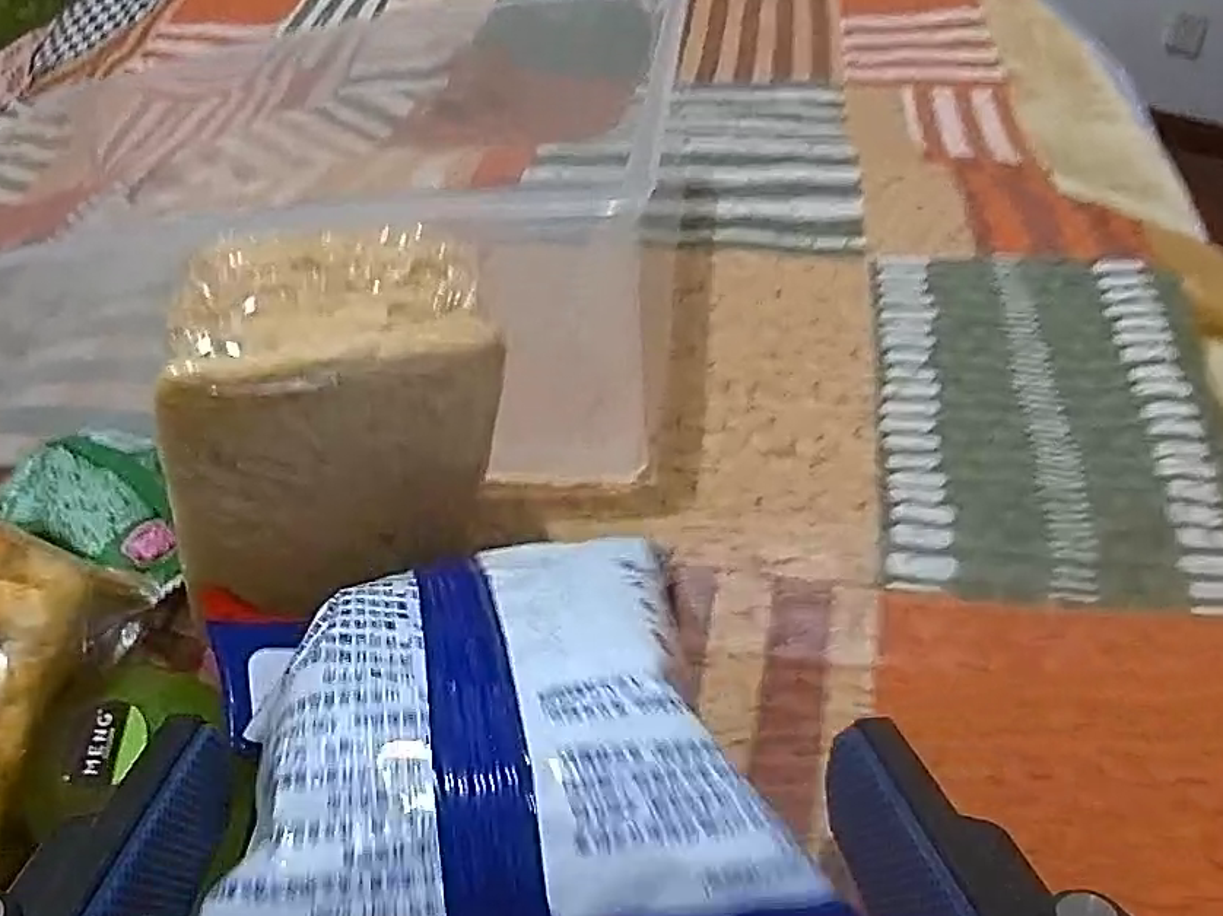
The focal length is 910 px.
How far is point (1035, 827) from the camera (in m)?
0.126
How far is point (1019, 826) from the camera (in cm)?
12.8
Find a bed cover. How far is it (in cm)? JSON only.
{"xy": [1134, 645], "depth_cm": 14.9}
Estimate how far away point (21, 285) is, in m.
0.196
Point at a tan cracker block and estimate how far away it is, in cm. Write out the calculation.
Position in the image: (332, 412)
Endpoints: (156, 436), (498, 412)
Size in pixels = sqrt((498 - 156)^2 + (436 - 412)^2) = 343 px
Real size: about 5.5 cm
Depth = focal length * real size / size in pixels = 910 * 5.5 / 343 = 14.6 cm
